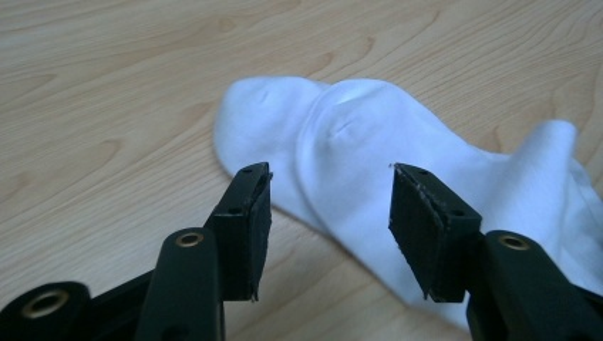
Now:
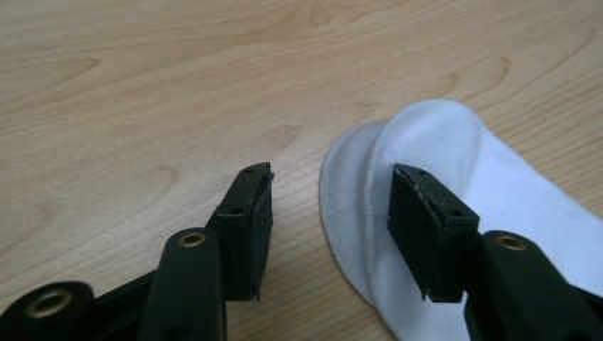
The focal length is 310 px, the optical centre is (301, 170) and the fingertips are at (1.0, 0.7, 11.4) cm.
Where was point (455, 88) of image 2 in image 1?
[331, 63]
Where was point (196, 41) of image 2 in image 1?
[131, 53]
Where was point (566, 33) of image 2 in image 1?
[418, 16]
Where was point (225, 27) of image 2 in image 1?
[153, 41]
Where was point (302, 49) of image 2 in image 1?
[213, 49]
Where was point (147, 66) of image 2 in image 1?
[93, 74]
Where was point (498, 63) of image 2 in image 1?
[364, 42]
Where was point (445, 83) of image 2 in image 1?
[323, 60]
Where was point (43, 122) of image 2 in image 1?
[15, 121]
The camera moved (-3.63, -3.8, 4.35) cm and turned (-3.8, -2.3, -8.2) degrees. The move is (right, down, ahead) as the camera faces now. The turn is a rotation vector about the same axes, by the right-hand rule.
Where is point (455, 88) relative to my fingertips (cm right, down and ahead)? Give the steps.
In image 1: (331, 63)
Lens distortion: small
Without the rotation = (331, 63) rotated by (3.8, 2.3, 8.2) degrees = (361, 45)
Shift in x = 361 - 455 = -94 px
Pixels from centre = 361 - 301 = 60 px
Depth = (focal length * move right - pixels from centre * move ahead) / shift = (310 * (-3.63) - 60 * 4.35) / (-94) = (-1125.3 - 261) / (-94) = -1386.3 / (-94) = 14.7 cm
Right of the camera = (x - centre x) * depth / focal length = (455 - 301) * 14.7 / 310 = 7.3 cm
Down from the camera = (y - centre y) * depth / focal length = (88 - 170) * 14.7 / 310 = -3.9 cm
Offset = (right, down, depth) - fingertips = (7.3, -3.9, 14.7) - (1.0, 0.7, 11.4) = (6.3, -4.6, 3.3) cm
Between the fingers? no
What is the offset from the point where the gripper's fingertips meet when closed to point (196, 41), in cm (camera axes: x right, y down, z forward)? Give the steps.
In image 1: (131, 53)
Lens distortion: small, but the shift is too small to rely on once the turn is undone
Depth by eye: about 14.3 cm
Right of the camera = (x - centre x) * depth / focal length = (196 - 301) * 14.3 / 310 = -4.8 cm
Down from the camera = (y - centre y) * depth / focal length = (41 - 170) * 14.3 / 310 = -6.0 cm
Offset = (right, down, depth) - fingertips = (-4.8, -6.0, 14.3) - (1.0, 0.7, 11.4) = (-5.8, -6.7, 2.9) cm
Between the fingers? no
